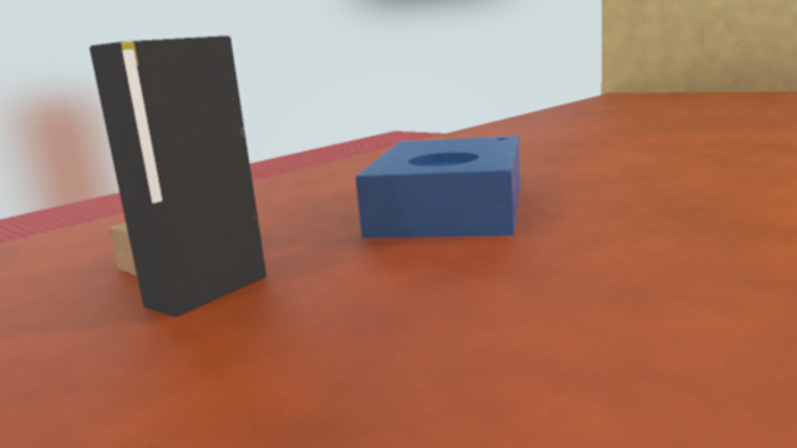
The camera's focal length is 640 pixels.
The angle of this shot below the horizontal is 16°.
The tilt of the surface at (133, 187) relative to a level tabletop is 90°.
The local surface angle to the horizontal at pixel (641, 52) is 90°.
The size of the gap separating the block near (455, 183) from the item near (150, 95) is 2.6 inches.
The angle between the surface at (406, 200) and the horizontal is 90°.
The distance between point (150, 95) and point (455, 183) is 6.0 inches.
